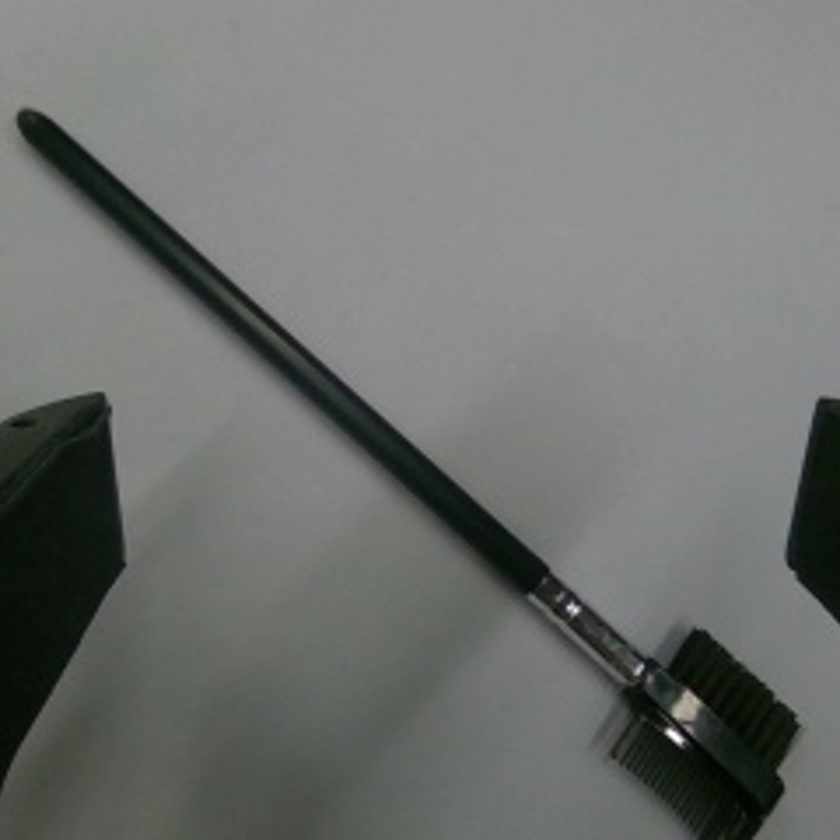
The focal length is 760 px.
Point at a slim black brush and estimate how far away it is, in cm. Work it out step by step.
Location: (705, 740)
Edges: (23, 112), (774, 800)
Size in pixels = √((774 - 23)² + (800 - 112)²) = 1019 px
True size ≈ 16.0 cm
Depth = focal length · true size / size in pixels = 760 · 16.0 / 1019 = 11.9 cm
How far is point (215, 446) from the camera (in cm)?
12.0
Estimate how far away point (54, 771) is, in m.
0.10
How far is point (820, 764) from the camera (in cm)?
12.3
